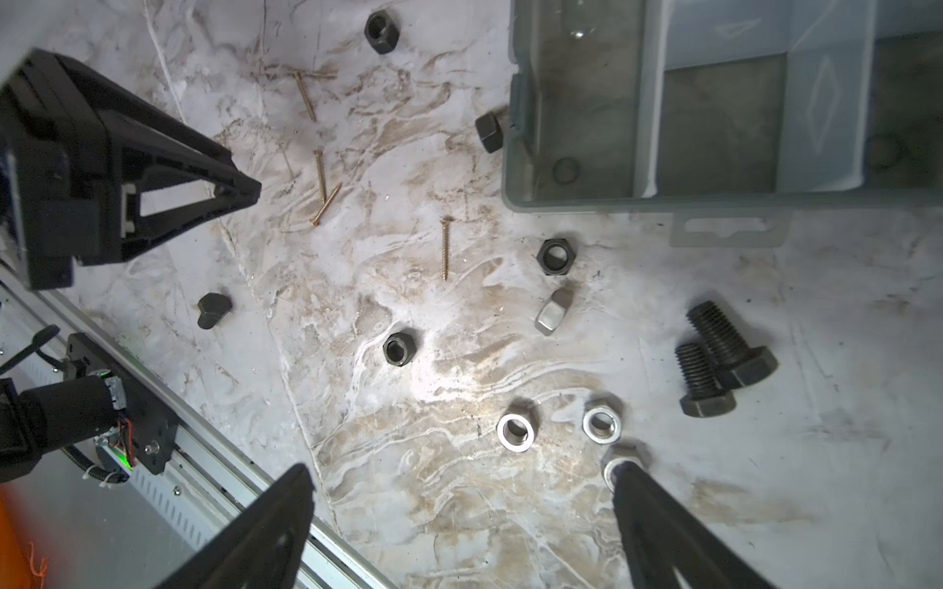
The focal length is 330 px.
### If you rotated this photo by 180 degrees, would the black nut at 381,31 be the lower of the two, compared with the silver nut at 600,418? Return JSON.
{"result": "yes"}

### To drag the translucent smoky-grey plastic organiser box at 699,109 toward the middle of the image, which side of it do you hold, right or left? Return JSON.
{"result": "left"}

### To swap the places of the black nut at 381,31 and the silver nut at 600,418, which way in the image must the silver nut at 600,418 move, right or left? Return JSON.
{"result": "left"}

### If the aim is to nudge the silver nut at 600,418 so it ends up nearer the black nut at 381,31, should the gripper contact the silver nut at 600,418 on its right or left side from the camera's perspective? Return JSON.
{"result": "right"}

